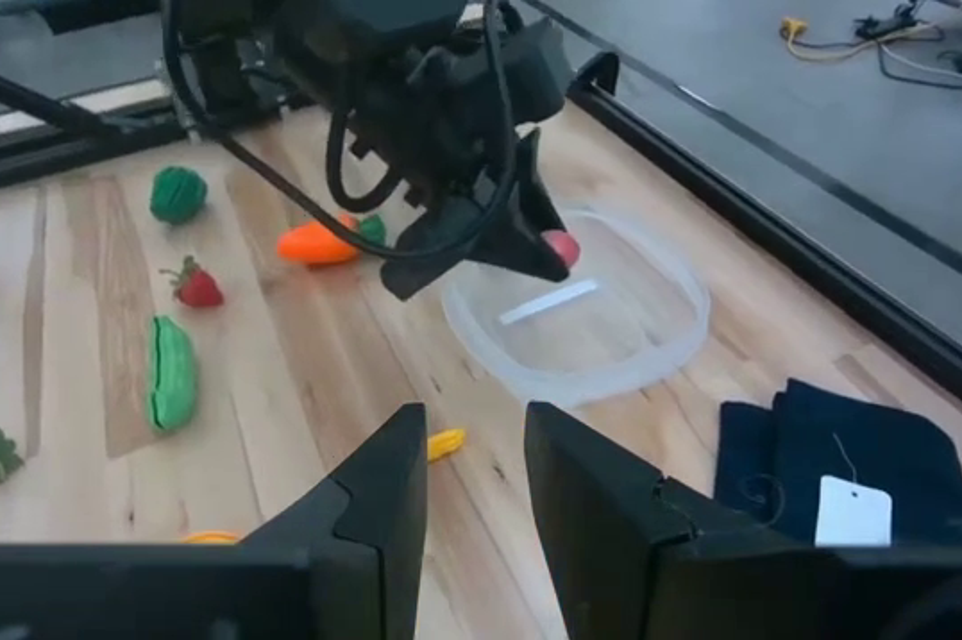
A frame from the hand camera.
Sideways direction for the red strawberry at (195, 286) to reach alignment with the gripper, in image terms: right.
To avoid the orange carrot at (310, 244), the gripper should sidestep right.
